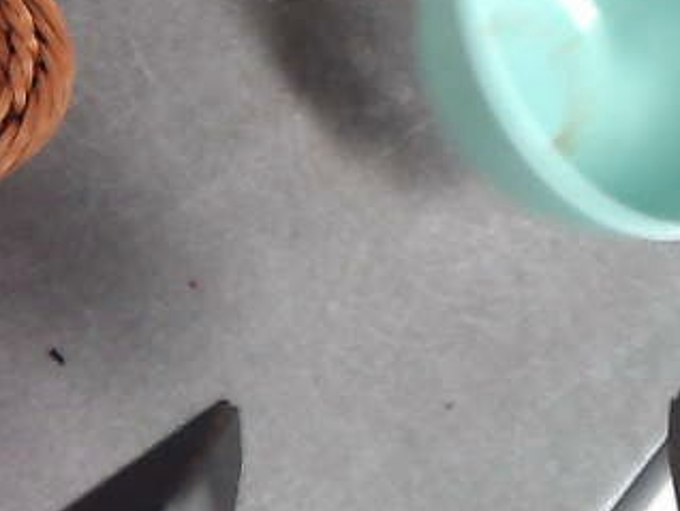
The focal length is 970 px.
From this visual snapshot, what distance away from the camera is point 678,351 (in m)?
0.363

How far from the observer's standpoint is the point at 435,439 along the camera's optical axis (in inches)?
12.68

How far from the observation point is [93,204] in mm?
304

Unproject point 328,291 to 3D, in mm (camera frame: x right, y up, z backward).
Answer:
(-4, -12, -322)

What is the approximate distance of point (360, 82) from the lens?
0.346 metres

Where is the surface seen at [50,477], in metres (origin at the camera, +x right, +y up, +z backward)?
(-0.078, -0.060, -0.283)

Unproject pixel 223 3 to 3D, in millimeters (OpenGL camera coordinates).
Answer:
(-40, 87, -335)

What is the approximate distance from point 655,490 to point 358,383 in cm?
11.9

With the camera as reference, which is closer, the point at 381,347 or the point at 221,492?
the point at 221,492

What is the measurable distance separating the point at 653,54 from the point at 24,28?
198mm

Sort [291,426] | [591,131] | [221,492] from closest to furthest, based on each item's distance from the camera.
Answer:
1. [221,492]
2. [291,426]
3. [591,131]

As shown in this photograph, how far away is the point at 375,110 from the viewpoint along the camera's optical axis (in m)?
0.345

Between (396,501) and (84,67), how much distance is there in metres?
0.168

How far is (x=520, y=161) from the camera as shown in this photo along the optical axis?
24.6cm

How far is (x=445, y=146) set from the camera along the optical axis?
0.351 metres

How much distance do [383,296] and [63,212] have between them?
10.3 cm

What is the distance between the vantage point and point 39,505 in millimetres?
280

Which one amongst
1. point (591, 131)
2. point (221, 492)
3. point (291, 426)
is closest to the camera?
point (221, 492)

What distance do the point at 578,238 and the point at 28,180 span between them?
19.1cm

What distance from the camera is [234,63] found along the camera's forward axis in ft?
1.086

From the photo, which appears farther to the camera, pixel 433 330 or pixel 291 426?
pixel 433 330

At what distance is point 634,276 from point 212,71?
0.570ft

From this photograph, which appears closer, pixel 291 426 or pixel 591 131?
pixel 291 426
